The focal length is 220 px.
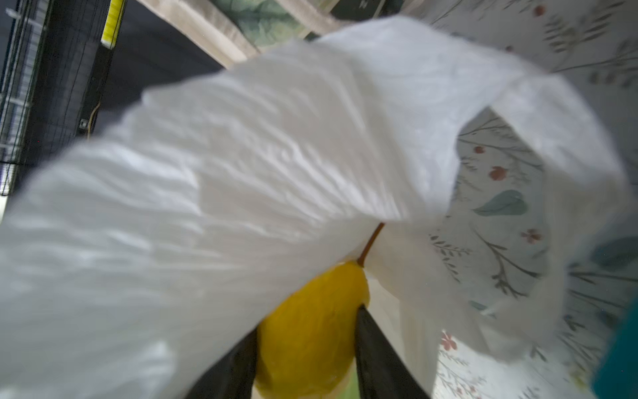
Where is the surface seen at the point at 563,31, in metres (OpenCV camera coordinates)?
(0.195, -0.116, 0.171)

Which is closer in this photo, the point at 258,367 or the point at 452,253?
the point at 258,367

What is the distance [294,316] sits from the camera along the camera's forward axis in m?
0.081

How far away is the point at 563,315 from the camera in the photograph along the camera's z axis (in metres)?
0.146

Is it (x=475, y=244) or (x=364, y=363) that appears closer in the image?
(x=364, y=363)

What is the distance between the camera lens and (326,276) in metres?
0.089

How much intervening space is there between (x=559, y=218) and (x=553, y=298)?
0.167ft

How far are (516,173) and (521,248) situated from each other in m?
0.055

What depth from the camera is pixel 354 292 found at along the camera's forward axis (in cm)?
9.1

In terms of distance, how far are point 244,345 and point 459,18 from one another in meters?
0.319

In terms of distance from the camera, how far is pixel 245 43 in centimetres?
20.2

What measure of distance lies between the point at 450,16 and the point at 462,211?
0.195 m

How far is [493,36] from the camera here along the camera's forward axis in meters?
0.203

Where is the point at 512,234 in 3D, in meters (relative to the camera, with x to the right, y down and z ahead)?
(0.157, 0.028, 0.171)

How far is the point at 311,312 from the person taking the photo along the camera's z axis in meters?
0.083

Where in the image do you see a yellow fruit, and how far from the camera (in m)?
(303, 348), 0.078 m

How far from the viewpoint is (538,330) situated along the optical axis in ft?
0.501

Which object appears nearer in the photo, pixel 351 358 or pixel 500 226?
pixel 351 358
